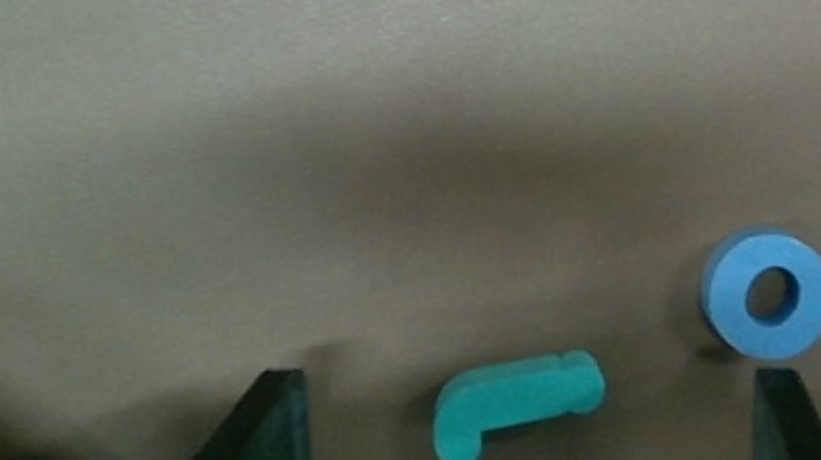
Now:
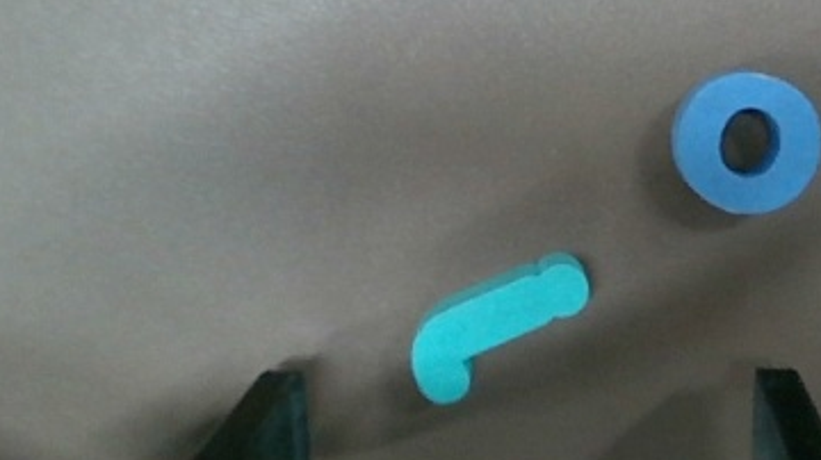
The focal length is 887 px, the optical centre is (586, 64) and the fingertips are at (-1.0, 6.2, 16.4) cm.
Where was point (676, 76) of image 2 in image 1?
[713, 221]
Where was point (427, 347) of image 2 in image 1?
[448, 410]
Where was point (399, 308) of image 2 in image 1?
[427, 368]
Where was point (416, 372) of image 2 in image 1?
[433, 431]
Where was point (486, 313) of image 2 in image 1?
[508, 392]
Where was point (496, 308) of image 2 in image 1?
[516, 390]
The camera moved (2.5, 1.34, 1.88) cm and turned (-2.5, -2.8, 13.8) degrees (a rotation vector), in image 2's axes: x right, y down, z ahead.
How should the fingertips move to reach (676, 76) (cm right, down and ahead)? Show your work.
Match in image 1: (713, 221)
Lens distortion: small
Corrected for the turn = (713, 221) rotated by (2.5, 2.8, -13.8) degrees = (786, 143)
Parallax in x = 786 - 676 = 110 px
Pixels from centre = 786 - 586 = 200 px
Depth = (focal length * move right - pixels from centre * move ahead) / parallax = (887 * 2.5 - 200 * 1.88) / 110 = (2217.5 - 376) / 110 = 1841.5 / 110 = 16.7 cm
Right of the camera = (x - centre x) * depth / focal length = (676 - 586) * 16.7 / 887 = 1.7 cm
Down from the camera = (y - centre y) * depth / focal length = (76 - 64) * 16.7 / 887 = 0.2 cm
From the fingertips = (right, down, depth) - fingertips = (1.7, 0.2, 16.7) - (-1.0, 6.2, 16.4) = (2.7, -6.0, 0.3) cm
Is that point where the fingertips would close? no
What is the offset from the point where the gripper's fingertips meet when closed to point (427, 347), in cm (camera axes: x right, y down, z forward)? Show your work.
Match in image 1: (448, 410)
Lens distortion: small
Corrected for the turn = (448, 410) rotated by (2.5, 2.8, -13.8) degrees = (574, 382)
Parallax in x = 574 - 427 = 147 px
Pixels from centre = 574 - 586 = -12 px
Depth = (focal length * move right - pixels from centre * move ahead) / parallax = (887 * 2.5 - (-12) * 1.88) / 147 = (2217.5 - (-22.56)) / 147 = 2240.06 / 147 = 15.2 cm
Right of the camera = (x - centre x) * depth / focal length = (427 - 586) * 15.2 / 887 = -2.7 cm
Down from the camera = (y - centre y) * depth / focal length = (347 - 64) * 15.2 / 887 = 4.8 cm
From the fingertips = (right, down, depth) - fingertips = (-2.7, 4.8, 15.2) - (-1.0, 6.2, 16.4) = (-1.7, -1.4, -1.2) cm
Is that point where the fingertips would close? maybe
